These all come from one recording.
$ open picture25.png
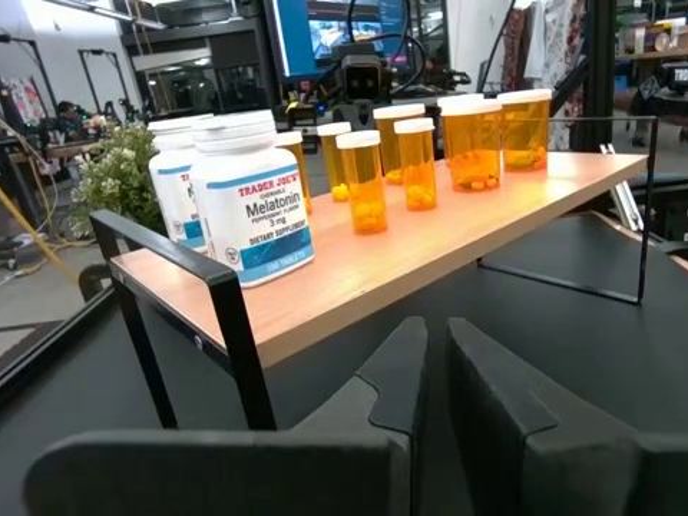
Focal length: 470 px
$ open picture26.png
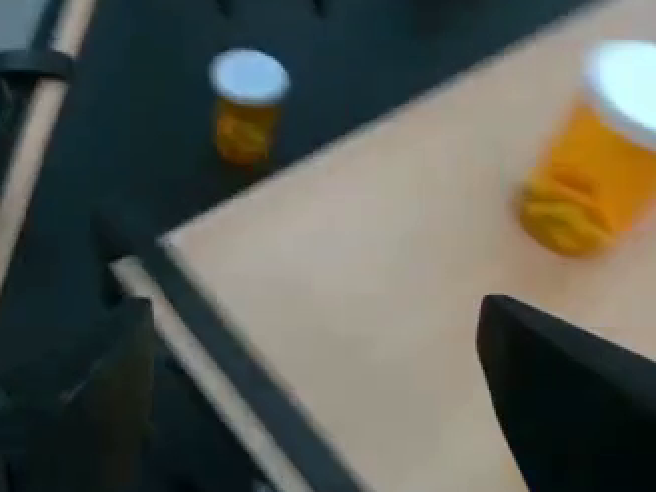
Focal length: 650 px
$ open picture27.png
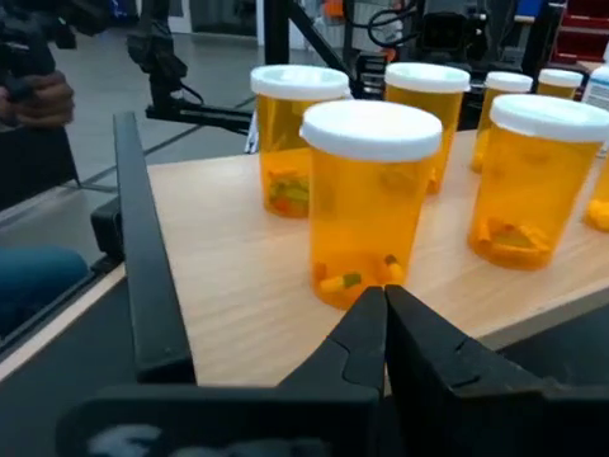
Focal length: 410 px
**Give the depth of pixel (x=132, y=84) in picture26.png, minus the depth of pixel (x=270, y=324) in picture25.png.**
26.2 cm

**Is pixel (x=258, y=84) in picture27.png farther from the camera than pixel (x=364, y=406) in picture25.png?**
Yes

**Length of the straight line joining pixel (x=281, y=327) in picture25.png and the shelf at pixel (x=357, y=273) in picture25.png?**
5.9 cm

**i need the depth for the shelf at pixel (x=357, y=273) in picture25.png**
24.2 cm

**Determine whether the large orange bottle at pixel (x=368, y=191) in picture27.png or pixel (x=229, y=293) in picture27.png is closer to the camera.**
The large orange bottle at pixel (x=368, y=191) in picture27.png

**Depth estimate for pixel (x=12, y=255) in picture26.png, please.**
36.5 cm

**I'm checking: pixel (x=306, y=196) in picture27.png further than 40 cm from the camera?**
No

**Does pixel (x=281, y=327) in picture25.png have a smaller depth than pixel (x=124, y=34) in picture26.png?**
Yes

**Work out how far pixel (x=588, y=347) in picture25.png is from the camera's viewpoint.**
38.8 cm

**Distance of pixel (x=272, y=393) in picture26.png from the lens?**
16.1 cm

